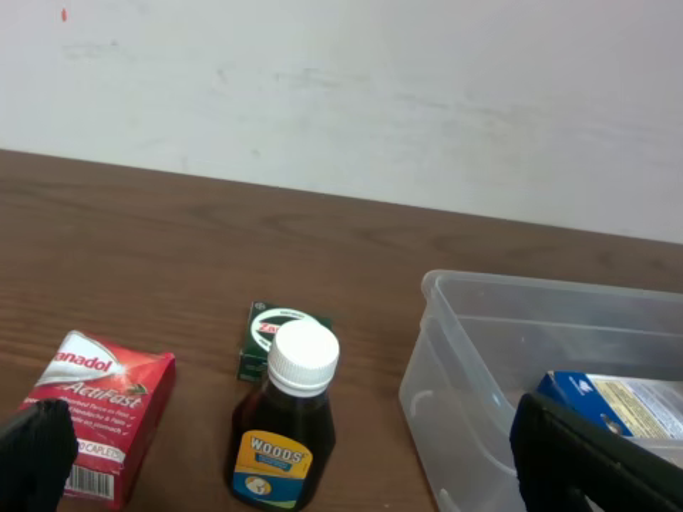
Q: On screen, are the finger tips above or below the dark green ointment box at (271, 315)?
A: Below
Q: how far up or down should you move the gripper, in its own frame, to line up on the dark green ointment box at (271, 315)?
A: Down 11.8 cm
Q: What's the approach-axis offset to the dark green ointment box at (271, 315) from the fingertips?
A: Roughly 22.0 cm
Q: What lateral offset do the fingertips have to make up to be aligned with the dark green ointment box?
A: Left 0.9 cm
